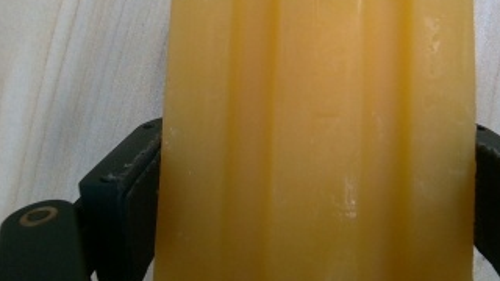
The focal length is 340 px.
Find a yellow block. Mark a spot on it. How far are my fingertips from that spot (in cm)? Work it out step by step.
Where the fingertips would meet: at (307, 136), depth ≈ 11.4 cm
Yellow block: at (314, 138), depth ≈ 6.6 cm
Ahead = object depth - fingertip depth = 6.6 - 11.4 = -4.8 cm
Right of the fingertips ≈ -0.2 cm
Down from the fingertips ≈ -0.3 cm
Total distance = √(ahead² + right² + down²) = √((-4.8)² + (-0.2)² + (-0.3)²) = 4.8 cm
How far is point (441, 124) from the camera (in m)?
0.067
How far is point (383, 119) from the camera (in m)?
0.068
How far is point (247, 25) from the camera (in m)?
0.069
